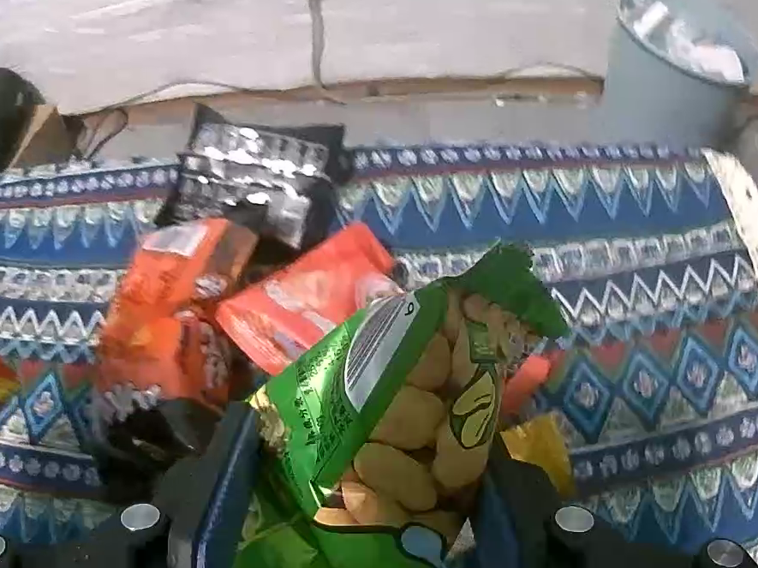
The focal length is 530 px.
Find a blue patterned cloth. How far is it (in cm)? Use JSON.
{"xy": [666, 396], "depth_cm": 25.8}
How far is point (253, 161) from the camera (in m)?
0.31
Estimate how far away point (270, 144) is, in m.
0.31
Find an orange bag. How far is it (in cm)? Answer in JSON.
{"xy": [276, 318], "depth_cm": 25.9}
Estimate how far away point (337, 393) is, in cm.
9.6
